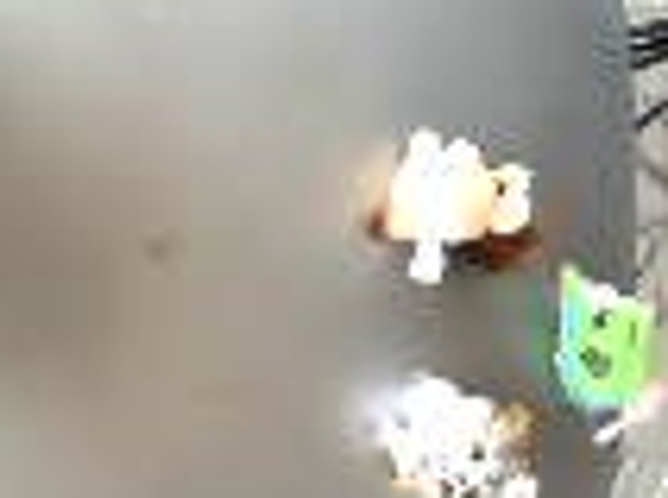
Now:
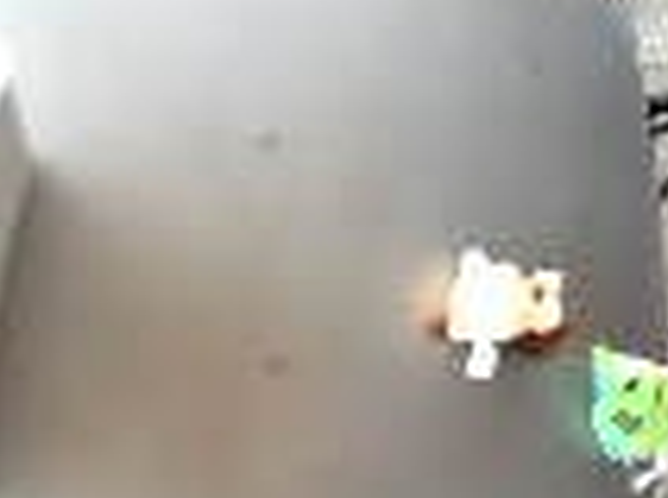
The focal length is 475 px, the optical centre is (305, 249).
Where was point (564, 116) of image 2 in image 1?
[535, 18]
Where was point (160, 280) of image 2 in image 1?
[32, 129]
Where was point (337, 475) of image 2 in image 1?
[243, 395]
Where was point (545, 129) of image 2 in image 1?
[514, 25]
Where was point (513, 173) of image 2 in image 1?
[476, 64]
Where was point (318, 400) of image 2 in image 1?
[223, 297]
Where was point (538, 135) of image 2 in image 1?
[507, 30]
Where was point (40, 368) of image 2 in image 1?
out of view
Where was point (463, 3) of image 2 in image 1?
out of view
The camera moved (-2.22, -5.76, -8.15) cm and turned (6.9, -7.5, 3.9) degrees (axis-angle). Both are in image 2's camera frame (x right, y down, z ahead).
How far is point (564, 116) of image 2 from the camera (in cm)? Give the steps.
Match in image 1: (535, 18)
Lens distortion: too large to triangulate
Estimated depth ~ 55.7 cm
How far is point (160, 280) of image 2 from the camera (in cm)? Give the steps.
Match in image 1: (32, 129)
Lens distortion: too large to triangulate
Estimated depth ~ 38.6 cm
